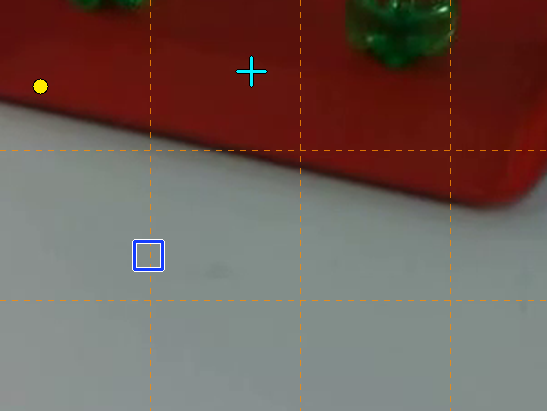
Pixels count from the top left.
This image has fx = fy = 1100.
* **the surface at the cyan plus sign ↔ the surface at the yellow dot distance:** 11.3 cm
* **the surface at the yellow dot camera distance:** 59.8 cm
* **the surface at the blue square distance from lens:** 52.0 cm
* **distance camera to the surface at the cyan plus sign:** 61.0 cm
